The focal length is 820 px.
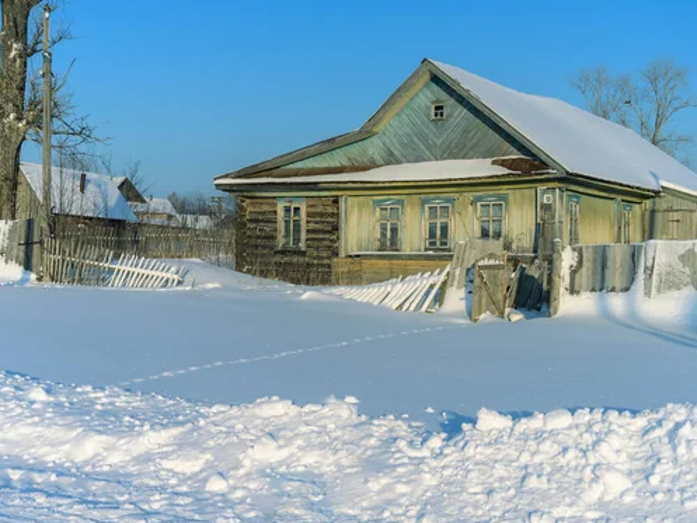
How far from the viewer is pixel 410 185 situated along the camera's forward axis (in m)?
21.8

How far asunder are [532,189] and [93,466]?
1631cm

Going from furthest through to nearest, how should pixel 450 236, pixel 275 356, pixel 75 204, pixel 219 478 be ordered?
pixel 75 204 → pixel 450 236 → pixel 275 356 → pixel 219 478

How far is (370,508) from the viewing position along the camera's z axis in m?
4.99

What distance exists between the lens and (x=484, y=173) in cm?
2029

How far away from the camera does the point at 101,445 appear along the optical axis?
616cm

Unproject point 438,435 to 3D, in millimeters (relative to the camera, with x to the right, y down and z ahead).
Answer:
(646, 1250, 5897)

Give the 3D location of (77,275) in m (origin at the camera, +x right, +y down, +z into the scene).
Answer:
(-6.48, 0.33, 19.78)

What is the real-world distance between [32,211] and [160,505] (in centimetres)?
4475

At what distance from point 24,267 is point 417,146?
1075 centimetres

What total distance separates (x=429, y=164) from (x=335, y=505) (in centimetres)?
1772

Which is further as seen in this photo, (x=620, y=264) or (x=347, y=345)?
(x=620, y=264)

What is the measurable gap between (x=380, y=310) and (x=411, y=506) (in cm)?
1095

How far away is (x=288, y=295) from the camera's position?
698 inches

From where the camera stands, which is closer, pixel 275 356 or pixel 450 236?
pixel 275 356

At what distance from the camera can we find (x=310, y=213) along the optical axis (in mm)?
23439

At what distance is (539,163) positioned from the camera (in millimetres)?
19878

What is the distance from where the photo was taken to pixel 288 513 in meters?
4.95

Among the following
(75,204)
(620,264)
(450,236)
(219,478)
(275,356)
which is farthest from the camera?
(75,204)

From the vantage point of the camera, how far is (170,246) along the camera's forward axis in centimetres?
3432

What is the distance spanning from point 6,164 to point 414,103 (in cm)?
1172

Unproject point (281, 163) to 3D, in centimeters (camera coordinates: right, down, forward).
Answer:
(-194, -284, 2373)

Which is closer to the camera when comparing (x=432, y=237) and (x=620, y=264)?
(x=620, y=264)
